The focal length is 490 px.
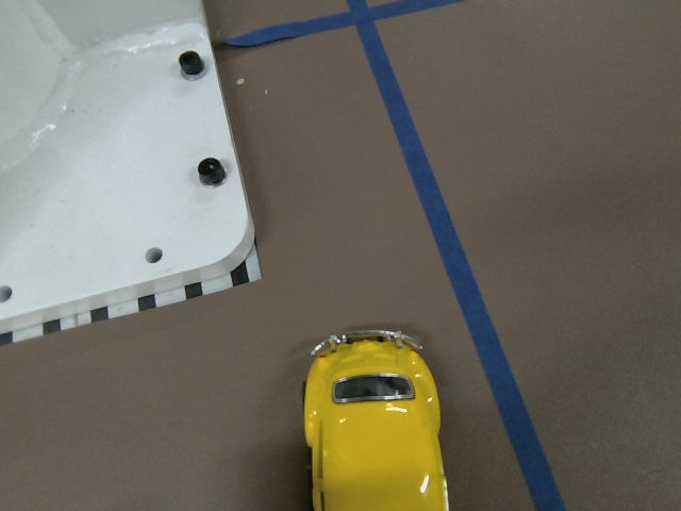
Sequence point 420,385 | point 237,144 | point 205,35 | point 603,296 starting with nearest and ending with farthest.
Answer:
1. point 420,385
2. point 603,296
3. point 237,144
4. point 205,35

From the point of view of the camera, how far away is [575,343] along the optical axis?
19.0cm

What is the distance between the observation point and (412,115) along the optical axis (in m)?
0.232

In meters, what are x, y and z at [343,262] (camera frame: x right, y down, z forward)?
(0.001, 0.004, 0.206)

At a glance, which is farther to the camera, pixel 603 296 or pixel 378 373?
pixel 603 296

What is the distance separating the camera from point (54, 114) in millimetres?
247

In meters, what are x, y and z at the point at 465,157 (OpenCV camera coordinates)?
(0.057, -0.044, 0.222)

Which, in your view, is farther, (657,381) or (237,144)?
(237,144)

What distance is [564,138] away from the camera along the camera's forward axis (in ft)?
0.736

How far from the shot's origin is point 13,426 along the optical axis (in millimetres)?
191

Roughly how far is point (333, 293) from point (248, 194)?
0.203ft

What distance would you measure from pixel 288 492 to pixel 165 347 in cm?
7.4

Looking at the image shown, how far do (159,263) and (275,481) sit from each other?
0.098m

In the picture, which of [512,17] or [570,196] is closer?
[570,196]

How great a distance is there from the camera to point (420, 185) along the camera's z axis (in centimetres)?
21.9

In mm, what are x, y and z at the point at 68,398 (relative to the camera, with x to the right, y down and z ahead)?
(-108, 57, 194)

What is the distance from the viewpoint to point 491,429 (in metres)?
0.182

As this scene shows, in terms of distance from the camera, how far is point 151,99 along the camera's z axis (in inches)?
9.61

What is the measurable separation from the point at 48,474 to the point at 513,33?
0.284m

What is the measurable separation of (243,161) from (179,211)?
0.124 ft

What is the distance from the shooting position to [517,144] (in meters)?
0.224

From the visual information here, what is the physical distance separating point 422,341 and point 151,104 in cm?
17.3

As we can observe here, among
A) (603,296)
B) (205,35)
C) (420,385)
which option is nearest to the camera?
(420,385)
